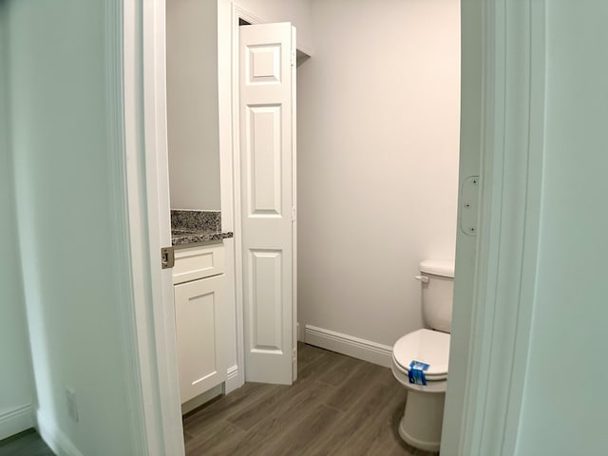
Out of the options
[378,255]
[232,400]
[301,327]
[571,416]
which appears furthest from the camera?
[301,327]

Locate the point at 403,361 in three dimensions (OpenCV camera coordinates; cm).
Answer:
(45, 60, 144)

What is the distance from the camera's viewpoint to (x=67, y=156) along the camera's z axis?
1101mm

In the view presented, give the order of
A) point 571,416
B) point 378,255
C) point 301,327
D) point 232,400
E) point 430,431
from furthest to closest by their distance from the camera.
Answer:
point 301,327
point 378,255
point 232,400
point 430,431
point 571,416

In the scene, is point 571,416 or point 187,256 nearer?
point 571,416

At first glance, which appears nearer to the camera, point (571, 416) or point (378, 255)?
point (571, 416)

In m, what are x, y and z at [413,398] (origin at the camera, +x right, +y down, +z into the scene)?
(0.50, 0.78, 1.47)

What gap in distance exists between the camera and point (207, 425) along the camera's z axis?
1616mm

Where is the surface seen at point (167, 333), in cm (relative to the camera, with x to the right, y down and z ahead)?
(-41, 32, 97)

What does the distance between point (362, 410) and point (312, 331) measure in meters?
0.85

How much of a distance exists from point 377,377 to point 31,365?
1.88 m

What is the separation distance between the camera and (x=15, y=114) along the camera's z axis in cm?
141

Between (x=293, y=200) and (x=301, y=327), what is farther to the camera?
(x=301, y=327)

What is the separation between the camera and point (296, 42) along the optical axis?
7.14 ft

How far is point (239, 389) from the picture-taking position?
1.94m

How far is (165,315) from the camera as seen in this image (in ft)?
3.15

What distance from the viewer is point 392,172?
2.07 meters

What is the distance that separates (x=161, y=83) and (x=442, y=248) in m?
1.68

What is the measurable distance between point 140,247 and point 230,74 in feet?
4.25

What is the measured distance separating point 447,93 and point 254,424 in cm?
207

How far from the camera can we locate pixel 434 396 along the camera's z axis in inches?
55.5

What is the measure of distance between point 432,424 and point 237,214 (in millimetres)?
1445

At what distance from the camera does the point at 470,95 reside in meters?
0.49
